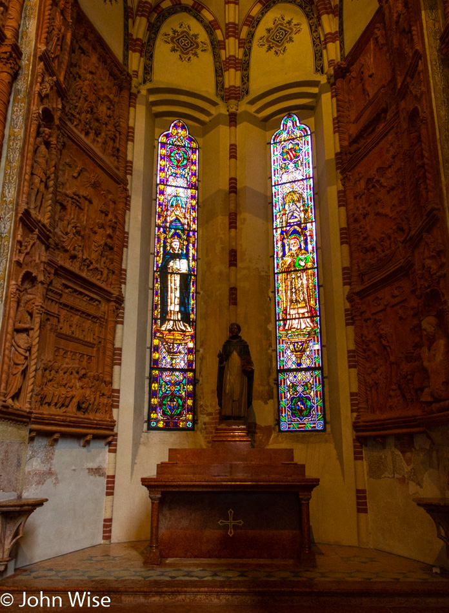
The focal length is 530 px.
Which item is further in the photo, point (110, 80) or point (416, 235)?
point (110, 80)

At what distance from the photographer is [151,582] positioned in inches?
227

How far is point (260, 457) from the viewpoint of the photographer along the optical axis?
283 inches

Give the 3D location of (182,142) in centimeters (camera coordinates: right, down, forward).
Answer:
(-94, -371, 1192)

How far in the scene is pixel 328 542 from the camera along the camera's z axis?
28.3 feet

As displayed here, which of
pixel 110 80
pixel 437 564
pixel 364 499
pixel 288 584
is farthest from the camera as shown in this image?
pixel 110 80

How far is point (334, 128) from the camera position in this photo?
34.6ft

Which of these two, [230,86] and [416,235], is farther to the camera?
[230,86]

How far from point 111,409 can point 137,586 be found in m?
3.82

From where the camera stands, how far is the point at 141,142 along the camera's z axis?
35.6 ft

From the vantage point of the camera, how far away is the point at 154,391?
1005cm

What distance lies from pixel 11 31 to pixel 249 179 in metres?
5.42

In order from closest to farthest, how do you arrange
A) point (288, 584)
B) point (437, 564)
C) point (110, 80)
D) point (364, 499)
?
1. point (288, 584)
2. point (437, 564)
3. point (364, 499)
4. point (110, 80)

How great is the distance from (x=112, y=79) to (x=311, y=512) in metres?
9.08

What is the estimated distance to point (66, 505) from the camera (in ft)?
25.7

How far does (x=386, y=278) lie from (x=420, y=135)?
7.27ft

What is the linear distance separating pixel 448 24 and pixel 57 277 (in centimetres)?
648

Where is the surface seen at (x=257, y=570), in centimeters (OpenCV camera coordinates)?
(40, 318, 636)

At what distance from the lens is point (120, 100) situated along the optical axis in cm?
1080

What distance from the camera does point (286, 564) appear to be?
6555 mm

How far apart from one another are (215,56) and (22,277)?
781 cm

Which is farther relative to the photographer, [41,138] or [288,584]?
[41,138]

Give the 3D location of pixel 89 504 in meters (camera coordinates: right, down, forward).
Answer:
(-2.14, 3.14, 8.35)
